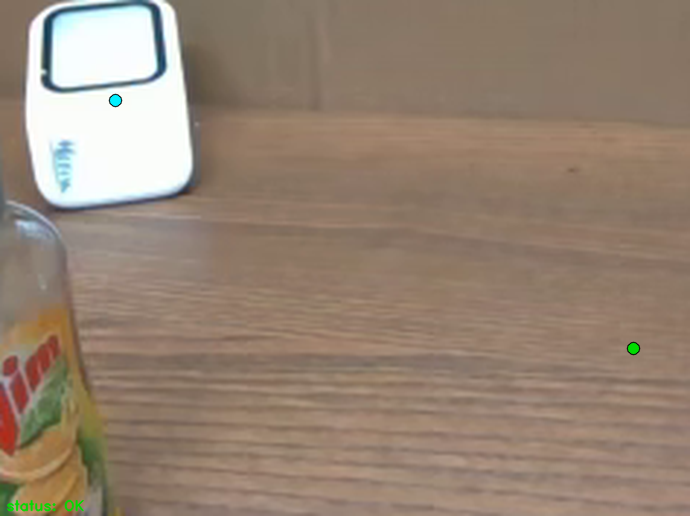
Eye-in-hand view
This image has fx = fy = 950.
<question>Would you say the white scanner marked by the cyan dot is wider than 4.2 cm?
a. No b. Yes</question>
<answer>b</answer>
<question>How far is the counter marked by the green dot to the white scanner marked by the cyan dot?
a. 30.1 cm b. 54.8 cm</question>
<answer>a</answer>
